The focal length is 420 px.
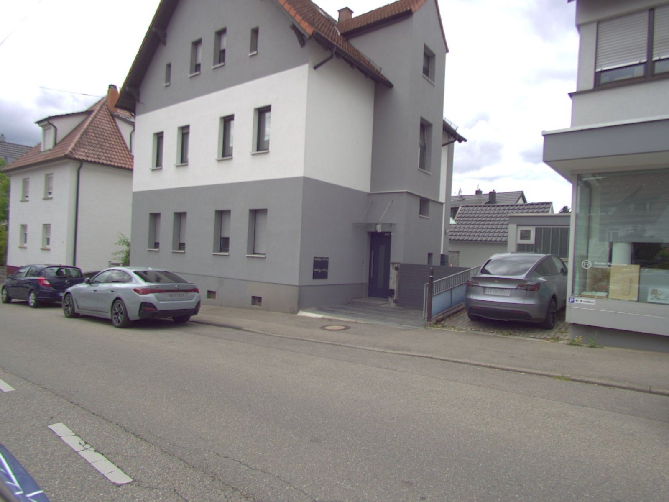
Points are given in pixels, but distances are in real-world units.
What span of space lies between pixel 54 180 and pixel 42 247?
395 centimetres

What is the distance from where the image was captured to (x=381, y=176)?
14967 millimetres

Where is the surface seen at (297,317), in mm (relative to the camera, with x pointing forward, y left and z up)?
(11887, 1068, -1834)

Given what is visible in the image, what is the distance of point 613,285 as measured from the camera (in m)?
8.11

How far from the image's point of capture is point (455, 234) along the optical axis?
959 inches

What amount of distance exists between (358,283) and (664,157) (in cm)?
937

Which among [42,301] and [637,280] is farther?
[42,301]

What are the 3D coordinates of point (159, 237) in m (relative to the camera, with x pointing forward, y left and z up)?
(17.35, 7.31, 0.55)

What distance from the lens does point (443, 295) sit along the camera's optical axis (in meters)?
13.2

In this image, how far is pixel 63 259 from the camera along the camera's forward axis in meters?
22.7

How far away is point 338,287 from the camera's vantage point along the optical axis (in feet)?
45.3

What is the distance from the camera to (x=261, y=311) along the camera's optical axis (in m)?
13.0

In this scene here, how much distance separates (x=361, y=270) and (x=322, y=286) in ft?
7.50

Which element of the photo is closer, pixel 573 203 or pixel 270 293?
pixel 573 203

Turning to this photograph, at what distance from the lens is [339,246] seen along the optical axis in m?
13.8

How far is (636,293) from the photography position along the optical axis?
25.6ft

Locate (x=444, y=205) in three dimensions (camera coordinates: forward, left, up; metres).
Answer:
(16.82, -4.45, 1.77)

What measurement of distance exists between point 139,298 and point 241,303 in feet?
14.5

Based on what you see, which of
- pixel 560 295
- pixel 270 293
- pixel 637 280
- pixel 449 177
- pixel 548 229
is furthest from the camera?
pixel 449 177

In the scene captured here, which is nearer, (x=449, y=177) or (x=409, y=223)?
(x=409, y=223)

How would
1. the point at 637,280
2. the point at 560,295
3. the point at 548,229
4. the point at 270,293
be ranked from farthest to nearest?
1. the point at 548,229
2. the point at 270,293
3. the point at 560,295
4. the point at 637,280

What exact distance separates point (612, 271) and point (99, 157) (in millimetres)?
25003

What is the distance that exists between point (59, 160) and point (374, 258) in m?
18.4
